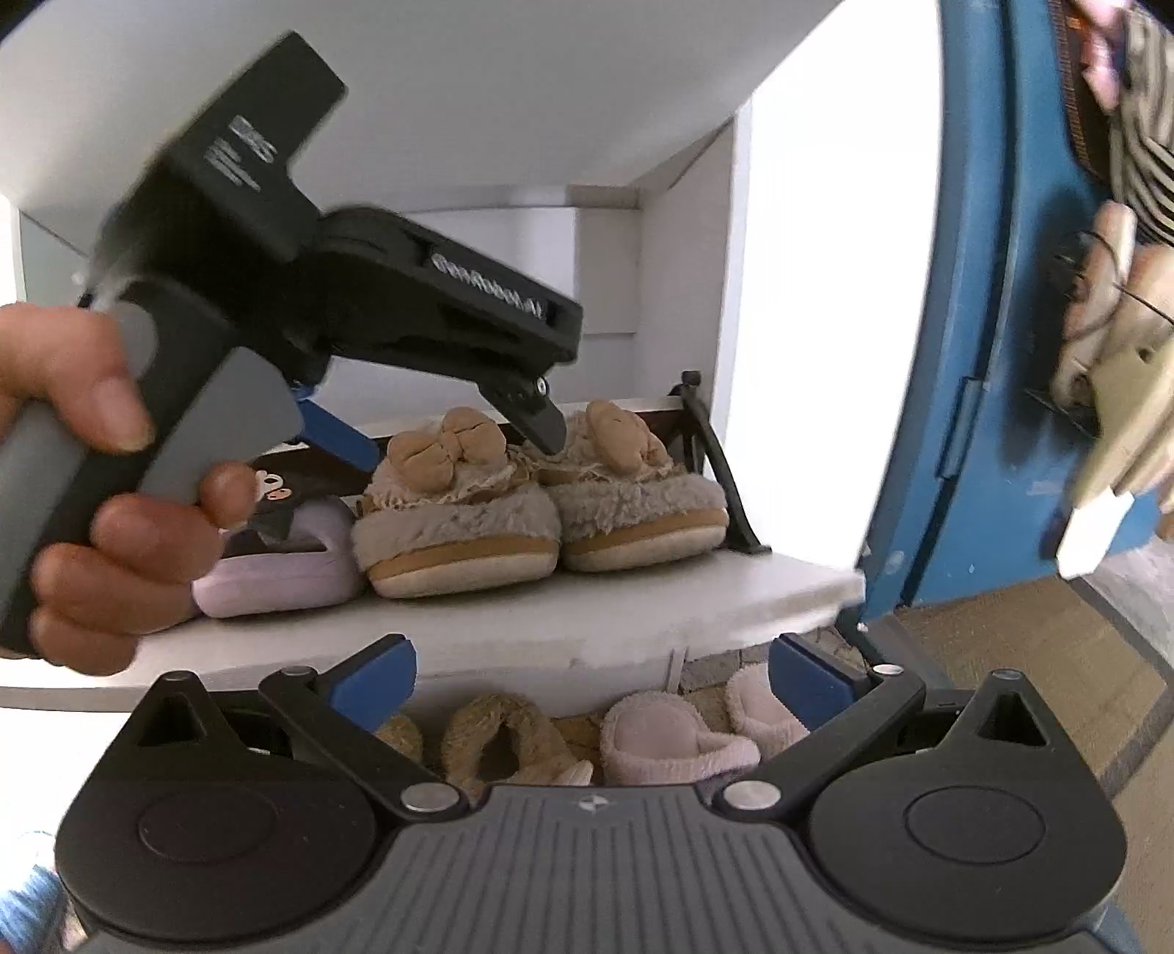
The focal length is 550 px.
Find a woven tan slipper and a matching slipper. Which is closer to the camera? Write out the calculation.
Woven tan slipper: pixel (454, 511), depth: about 26.0 cm
Matching slipper: pixel (544, 756), depth: about 42.2 cm
Depths: 26.0 < 42.2
Closer: woven tan slipper
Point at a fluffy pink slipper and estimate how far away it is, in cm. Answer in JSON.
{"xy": [666, 750], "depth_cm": 43.4}
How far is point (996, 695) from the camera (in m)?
0.07
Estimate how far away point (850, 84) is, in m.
0.30
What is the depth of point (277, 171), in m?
0.10
